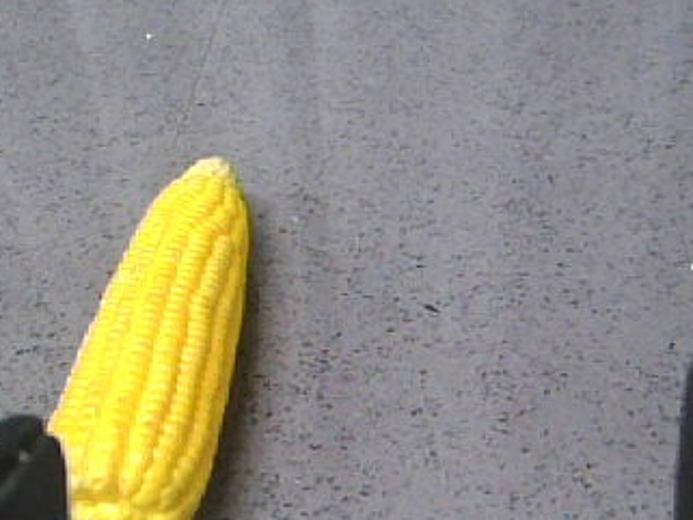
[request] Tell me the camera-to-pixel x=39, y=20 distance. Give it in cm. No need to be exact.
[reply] 61 centimeters
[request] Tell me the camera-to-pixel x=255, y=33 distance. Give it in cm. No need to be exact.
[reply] 58 centimeters
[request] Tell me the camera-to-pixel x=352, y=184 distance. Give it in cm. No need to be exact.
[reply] 47 centimeters
